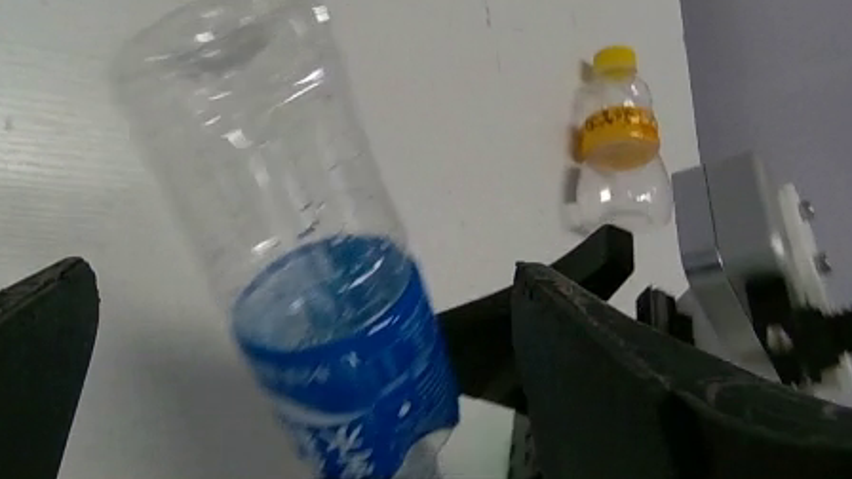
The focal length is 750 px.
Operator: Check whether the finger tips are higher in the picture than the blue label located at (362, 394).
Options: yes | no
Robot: yes
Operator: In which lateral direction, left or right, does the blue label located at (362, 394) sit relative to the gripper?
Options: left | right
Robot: right
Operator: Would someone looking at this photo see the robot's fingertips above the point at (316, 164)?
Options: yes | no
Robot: no
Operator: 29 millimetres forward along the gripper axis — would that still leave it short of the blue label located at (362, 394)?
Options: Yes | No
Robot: No
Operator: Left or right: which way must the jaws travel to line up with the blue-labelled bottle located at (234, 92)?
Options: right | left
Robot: left
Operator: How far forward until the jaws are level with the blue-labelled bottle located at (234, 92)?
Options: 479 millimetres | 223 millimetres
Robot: 223 millimetres
